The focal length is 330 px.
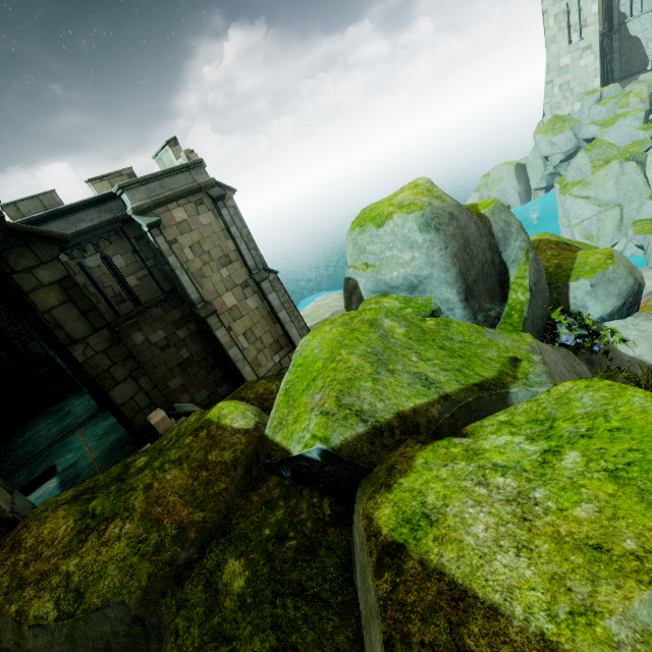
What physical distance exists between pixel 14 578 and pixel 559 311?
380 inches

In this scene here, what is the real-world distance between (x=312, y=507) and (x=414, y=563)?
1.41 metres

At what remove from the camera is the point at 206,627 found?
236 cm

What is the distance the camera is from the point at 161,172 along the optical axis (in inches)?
586

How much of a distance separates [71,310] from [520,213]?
5094cm

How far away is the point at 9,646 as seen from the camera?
108 inches

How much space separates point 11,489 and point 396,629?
5333mm

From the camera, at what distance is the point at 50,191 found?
15.8 m

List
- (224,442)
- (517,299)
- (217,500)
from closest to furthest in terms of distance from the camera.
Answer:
1. (217,500)
2. (224,442)
3. (517,299)

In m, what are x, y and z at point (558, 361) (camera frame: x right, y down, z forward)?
(2.93, 0.44, 4.11)

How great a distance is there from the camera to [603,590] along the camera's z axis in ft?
4.36

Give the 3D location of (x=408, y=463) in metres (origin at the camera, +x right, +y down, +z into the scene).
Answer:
(0.58, 0.96, 2.29)

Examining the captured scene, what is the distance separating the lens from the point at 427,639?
1.48 metres

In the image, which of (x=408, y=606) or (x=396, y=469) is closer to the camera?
(x=408, y=606)

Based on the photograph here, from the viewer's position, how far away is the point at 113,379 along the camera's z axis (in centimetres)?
639

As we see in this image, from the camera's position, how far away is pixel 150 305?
615 inches

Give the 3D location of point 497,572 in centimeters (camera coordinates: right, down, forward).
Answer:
(79, 114, 151)

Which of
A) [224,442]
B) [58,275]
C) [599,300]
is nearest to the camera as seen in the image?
[224,442]

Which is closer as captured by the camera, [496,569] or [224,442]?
[496,569]

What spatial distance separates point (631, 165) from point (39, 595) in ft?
120

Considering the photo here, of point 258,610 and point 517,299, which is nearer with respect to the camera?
point 258,610

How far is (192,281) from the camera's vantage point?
1592 centimetres

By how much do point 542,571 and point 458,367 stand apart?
2.13 metres
